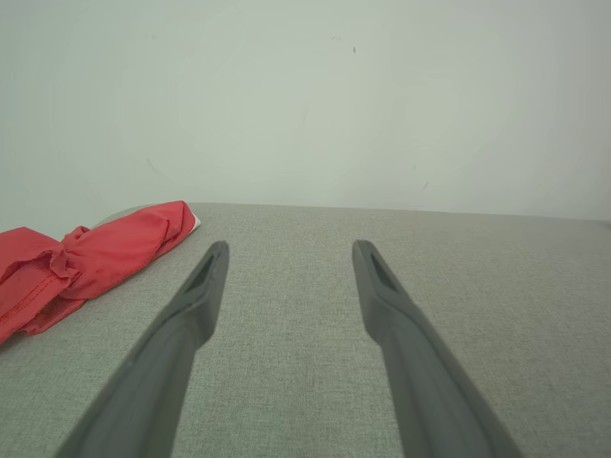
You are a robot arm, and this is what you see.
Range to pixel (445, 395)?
0.059m
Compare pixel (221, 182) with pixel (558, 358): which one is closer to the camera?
pixel (558, 358)
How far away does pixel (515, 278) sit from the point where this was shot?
0.331m
